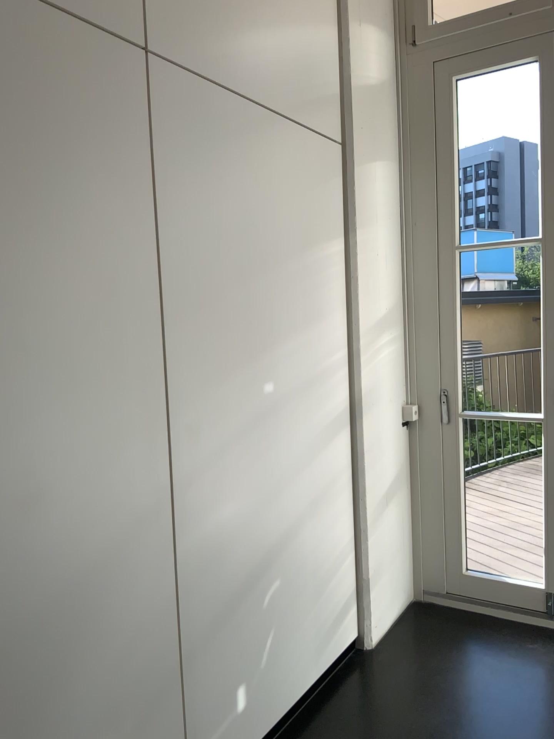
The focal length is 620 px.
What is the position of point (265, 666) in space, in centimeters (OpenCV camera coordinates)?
(-4, 101, 207)

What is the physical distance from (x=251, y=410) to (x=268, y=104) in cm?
103

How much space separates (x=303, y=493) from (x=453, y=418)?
101cm

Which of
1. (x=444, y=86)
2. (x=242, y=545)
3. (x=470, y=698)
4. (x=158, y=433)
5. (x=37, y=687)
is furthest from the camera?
(x=444, y=86)

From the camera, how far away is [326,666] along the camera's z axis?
7.96 feet

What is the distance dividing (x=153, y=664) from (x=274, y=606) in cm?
60

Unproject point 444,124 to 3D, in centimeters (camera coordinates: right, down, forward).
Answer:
(77, -113, 287)

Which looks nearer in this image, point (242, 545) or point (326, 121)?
point (242, 545)

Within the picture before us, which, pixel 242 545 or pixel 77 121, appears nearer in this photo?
pixel 77 121

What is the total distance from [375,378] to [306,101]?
1.18 meters

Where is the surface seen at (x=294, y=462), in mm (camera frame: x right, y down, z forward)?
(59, 344, 2238)

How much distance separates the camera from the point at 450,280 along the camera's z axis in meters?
2.88

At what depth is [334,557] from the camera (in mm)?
2521

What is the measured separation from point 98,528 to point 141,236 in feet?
2.37

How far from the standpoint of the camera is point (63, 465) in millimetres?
1363

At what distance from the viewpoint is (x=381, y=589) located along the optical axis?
2787 millimetres

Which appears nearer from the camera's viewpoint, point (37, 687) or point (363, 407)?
point (37, 687)

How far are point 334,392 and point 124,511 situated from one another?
3.93ft

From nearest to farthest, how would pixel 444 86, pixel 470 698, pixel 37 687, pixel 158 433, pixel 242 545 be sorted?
pixel 37 687 → pixel 158 433 → pixel 242 545 → pixel 470 698 → pixel 444 86

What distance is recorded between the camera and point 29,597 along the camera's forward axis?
1291mm

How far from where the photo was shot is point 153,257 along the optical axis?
5.24 feet

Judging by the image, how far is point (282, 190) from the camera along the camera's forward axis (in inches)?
84.6

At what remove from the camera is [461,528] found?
118 inches
